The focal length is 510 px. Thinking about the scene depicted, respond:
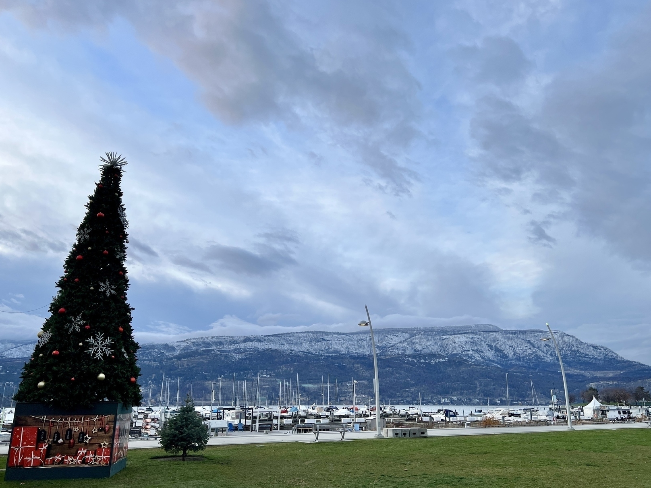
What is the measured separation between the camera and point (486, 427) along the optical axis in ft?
147

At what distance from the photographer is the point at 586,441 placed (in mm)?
26277

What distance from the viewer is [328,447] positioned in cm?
2482

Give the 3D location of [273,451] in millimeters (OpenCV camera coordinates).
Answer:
(-2378, 9506, 23386)

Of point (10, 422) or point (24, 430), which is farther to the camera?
point (10, 422)

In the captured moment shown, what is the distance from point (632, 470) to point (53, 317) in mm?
18900

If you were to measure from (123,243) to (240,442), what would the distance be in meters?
16.4

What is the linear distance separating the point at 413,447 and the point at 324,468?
26.9 feet

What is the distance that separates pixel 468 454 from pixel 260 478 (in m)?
10.3

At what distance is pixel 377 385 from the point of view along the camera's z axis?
3243 centimetres

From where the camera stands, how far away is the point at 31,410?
590 inches

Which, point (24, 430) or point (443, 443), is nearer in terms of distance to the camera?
point (24, 430)

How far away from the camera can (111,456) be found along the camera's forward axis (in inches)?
594

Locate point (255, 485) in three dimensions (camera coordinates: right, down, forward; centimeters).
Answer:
(-185, 642, 1356)

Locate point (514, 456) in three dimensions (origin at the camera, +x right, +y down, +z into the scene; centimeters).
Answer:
(769, 865, 2048)

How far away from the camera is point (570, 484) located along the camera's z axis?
44.2 ft

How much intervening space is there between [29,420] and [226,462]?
22.9 ft

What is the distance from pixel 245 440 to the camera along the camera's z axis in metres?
31.4

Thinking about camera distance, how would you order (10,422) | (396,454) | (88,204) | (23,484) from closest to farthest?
1. (23,484)
2. (88,204)
3. (396,454)
4. (10,422)

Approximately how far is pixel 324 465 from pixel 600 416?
63.7 meters

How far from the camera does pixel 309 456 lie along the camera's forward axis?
20.8m

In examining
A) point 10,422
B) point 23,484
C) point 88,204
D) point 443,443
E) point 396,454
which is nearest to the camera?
point 23,484
